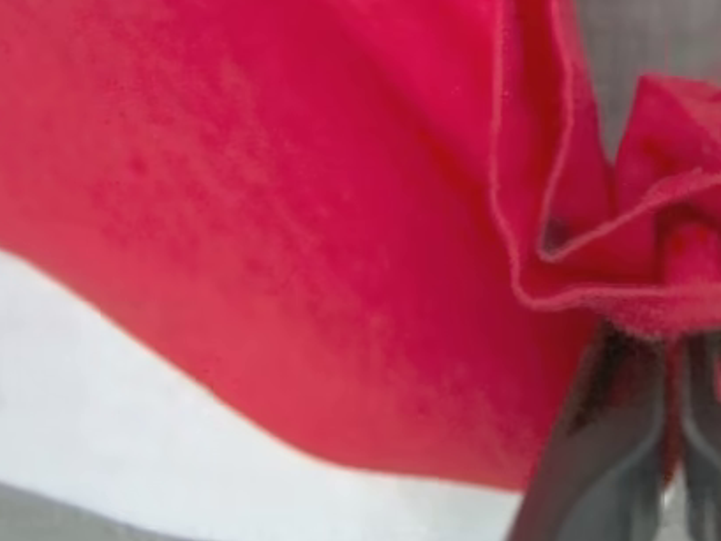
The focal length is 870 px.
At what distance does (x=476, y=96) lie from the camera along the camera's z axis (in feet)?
0.393

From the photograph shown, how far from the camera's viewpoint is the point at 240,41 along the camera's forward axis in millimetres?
128

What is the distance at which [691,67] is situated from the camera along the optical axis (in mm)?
108

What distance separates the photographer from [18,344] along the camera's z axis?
6.30 inches

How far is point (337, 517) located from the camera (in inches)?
5.88

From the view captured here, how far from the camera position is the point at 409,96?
0.404 feet

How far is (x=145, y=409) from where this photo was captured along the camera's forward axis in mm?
156

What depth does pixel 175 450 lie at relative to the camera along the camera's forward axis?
156mm

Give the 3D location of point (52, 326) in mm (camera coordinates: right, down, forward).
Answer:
(-46, 9, 157)

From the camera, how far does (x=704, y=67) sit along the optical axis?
108 mm
